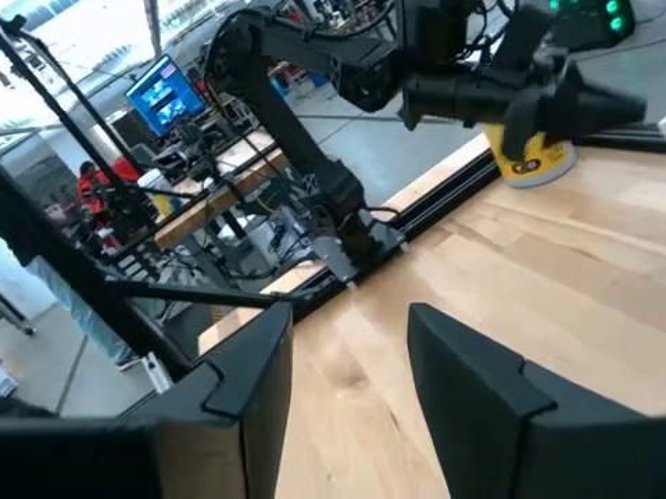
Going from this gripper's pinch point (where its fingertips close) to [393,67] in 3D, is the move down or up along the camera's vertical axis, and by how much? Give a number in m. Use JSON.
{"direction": "up", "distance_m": 0.206}

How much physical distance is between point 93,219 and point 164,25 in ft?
11.683

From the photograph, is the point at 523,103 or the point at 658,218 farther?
the point at 658,218

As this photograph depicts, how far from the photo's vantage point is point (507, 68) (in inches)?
16.23

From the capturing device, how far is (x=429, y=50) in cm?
42.8

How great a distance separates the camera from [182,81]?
3057 millimetres

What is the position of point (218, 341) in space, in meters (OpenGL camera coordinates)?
(-0.201, -0.162, -0.782)

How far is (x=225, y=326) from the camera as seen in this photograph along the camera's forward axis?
0.846m

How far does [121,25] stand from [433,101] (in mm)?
5167

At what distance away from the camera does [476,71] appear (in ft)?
1.396

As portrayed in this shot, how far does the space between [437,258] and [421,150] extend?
2.897 metres

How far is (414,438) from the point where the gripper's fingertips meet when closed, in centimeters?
38.4

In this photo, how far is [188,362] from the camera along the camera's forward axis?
0.749 metres

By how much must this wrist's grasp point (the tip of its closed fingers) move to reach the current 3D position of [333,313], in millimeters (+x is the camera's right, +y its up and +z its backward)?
(-5, -82, -590)

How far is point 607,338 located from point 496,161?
16.52 inches

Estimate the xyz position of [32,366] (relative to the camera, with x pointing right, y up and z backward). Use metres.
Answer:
(-2.821, -1.102, -4.079)

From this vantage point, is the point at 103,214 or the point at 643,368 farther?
the point at 103,214

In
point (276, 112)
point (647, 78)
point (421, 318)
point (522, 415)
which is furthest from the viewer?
point (647, 78)

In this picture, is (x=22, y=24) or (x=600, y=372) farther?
(x=22, y=24)

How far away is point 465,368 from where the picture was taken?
7.7 centimetres

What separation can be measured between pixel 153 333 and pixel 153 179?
4.936 ft

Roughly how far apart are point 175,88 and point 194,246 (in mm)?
1668

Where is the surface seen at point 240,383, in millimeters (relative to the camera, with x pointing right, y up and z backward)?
(-14, -20, -65)

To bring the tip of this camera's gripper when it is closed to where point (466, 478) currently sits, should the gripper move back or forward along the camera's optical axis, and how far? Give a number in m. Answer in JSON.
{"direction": "back", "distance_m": 0.032}

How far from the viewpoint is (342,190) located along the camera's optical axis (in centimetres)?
68.4

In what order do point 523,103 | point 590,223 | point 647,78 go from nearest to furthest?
point 523,103
point 590,223
point 647,78

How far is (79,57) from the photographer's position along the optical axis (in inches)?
175.93
